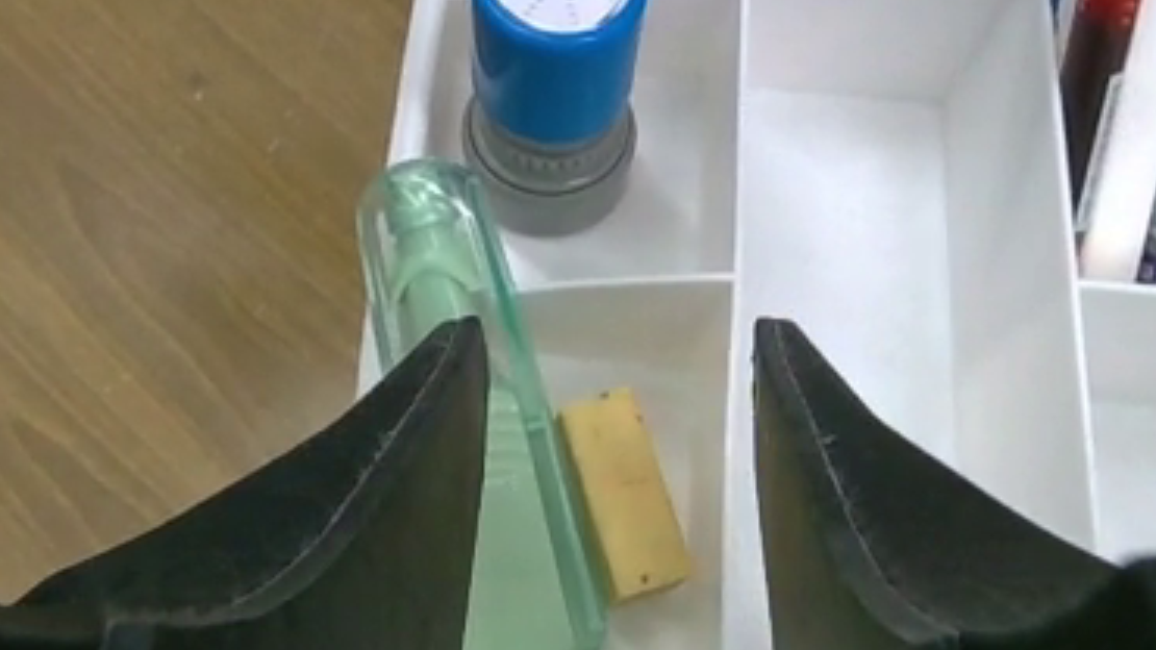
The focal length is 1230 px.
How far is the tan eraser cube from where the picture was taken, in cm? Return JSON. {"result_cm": 19.7}
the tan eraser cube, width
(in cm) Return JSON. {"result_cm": 1.3}
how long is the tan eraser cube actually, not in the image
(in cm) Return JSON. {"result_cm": 3.2}
